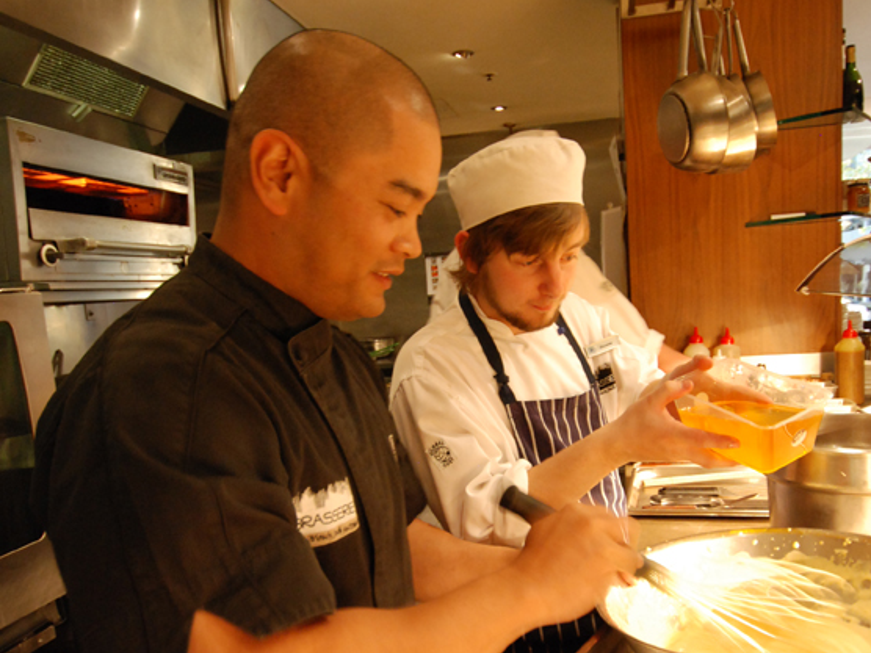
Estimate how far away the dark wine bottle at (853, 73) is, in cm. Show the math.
Edges: (853, 44), (853, 109)
True span ~ 29.4 cm
Span in the image = 109 - 44 = 65 px
Focal length ~ 780 px
Depth = focal length * true span / span in the image = 780 * 29.4 / 65 = 352.8 cm
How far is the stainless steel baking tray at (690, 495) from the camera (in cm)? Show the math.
Edges: (629, 490), (768, 493)
True span ~ 35.5 cm
Span in the image = sqrt((768 - 629)**2 + (493 - 490)**2) = 139 px
Depth = focal length * true span / span in the image = 780 * 35.5 / 139 = 199.2 cm
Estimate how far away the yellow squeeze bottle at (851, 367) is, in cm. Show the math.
Edges: (849, 321), (849, 400)
True span ~ 29.2 cm
Span in the image = 400 - 321 = 79 px
Depth = focal length * true span / span in the image = 780 * 29.2 / 79 = 288.3 cm
